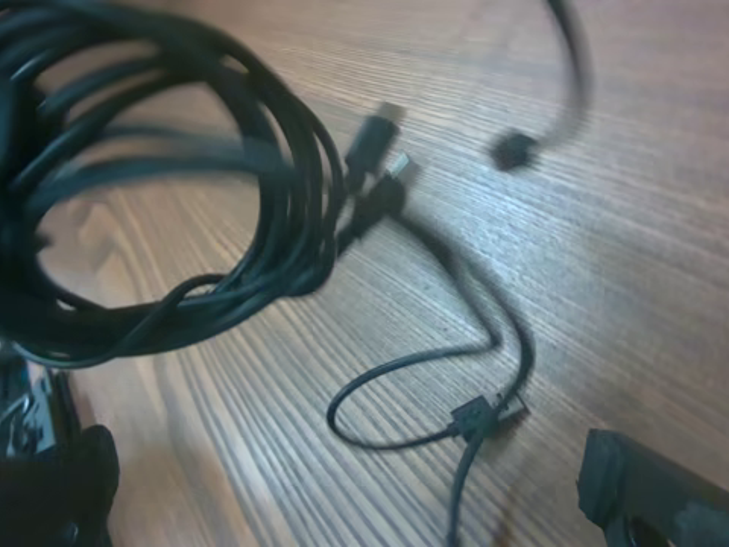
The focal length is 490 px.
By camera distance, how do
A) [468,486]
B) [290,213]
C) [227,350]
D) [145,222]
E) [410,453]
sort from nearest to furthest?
1. [290,213]
2. [468,486]
3. [410,453]
4. [227,350]
5. [145,222]

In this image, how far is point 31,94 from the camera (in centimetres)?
8.1

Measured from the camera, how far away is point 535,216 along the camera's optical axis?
0.772 feet

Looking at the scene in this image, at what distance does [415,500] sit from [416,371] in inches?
2.29

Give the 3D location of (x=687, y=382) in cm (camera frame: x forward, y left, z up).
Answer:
(17.5, -11.4, -3.9)

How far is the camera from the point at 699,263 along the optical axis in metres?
0.186

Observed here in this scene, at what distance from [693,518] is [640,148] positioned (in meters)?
0.189

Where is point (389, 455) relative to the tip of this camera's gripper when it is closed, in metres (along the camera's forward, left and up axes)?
(0.141, -0.014, -0.052)

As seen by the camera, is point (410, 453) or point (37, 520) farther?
point (410, 453)

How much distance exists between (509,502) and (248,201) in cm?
29.2

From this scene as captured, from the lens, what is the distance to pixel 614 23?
248mm

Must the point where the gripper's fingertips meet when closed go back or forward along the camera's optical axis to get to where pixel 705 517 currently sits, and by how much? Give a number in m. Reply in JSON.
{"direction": "back", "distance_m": 0.029}

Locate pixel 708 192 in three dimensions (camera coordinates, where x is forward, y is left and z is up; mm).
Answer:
(193, -135, 32)

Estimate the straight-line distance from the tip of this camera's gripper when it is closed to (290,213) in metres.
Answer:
0.060

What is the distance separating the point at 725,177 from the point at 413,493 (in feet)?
0.599

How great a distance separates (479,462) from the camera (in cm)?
20.9

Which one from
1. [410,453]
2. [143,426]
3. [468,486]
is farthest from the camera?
[143,426]

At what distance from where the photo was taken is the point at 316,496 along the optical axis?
25.2 centimetres

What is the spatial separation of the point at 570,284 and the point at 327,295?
0.142m

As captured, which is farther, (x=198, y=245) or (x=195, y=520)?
(x=198, y=245)

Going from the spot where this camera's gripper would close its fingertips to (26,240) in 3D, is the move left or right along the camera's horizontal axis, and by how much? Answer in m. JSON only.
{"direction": "left", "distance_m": 0.062}

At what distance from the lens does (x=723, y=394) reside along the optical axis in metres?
0.168

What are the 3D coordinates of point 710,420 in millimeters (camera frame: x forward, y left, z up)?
(167, -117, -50)

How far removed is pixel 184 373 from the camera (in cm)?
36.2

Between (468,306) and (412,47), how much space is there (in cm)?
20.0

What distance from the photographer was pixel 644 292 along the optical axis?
0.194 meters

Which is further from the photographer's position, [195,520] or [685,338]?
[195,520]
